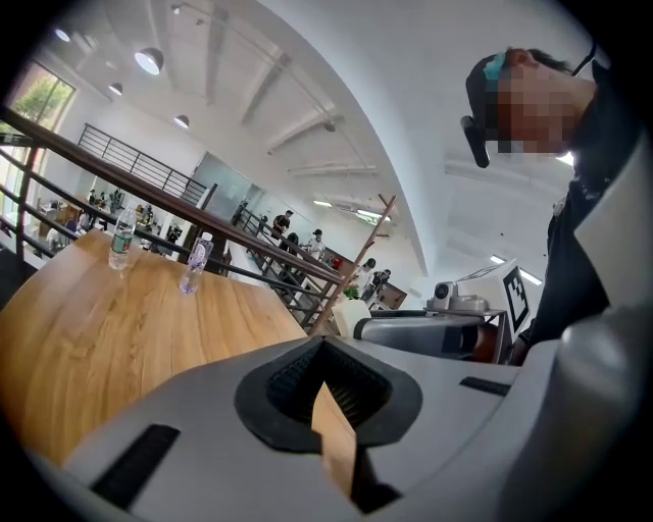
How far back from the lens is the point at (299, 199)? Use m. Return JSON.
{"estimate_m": 6.175}
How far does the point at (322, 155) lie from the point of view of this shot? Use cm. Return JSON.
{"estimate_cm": 370.9}
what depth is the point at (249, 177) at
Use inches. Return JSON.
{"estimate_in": 196.4}
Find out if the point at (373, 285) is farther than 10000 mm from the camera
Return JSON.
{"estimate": false}
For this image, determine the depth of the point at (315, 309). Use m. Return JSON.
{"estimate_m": 1.574}
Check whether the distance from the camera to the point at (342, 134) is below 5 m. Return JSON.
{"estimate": true}
